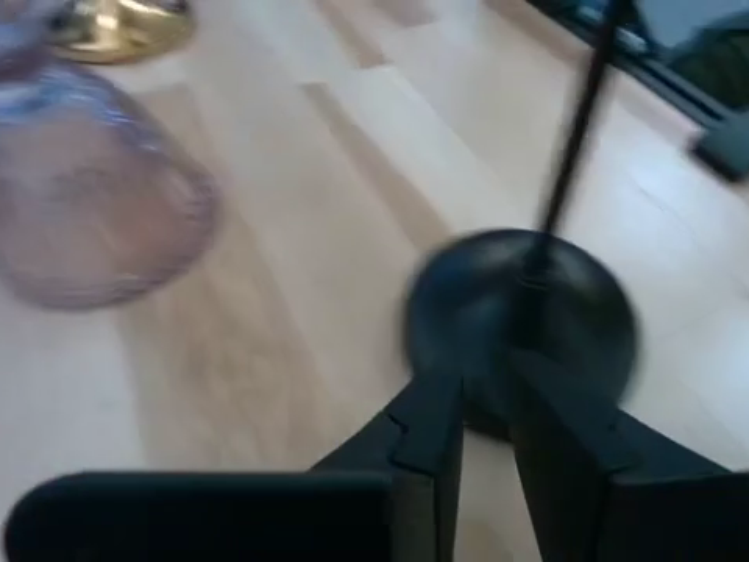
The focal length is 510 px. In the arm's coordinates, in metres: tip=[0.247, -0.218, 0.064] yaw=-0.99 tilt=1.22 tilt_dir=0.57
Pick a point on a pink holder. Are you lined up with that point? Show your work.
Pink holder: at (72, 186)
Spot straight below the gripper: (475, 454)
Gap right in the picture ~ -0.116 m
Gap up in the picture ~ 0.055 m
Picture right, in the arm's axes = (cos(yaw), sin(yaw)) = (cos(-0.99), sin(-0.99)) = (0.549, -0.836)
Picture up, in the arm's axes = (-sin(yaw), cos(yaw)) = (0.836, 0.549)
Move = gap right * picture right + gap up * picture up = -0.116 * (0.549, -0.836) + 0.055 * (0.836, 0.549) = (-0.018, 0.127) m
Goal = tip + move = (0.247, -0.218) + (-0.018, 0.127) = (0.229, -0.091) m
Distance to move = sqrt((-0.018)**2 + 0.127**2) = 0.128 m
Lined up (within 0.02 m)? 0.128 >= 0.02, so no
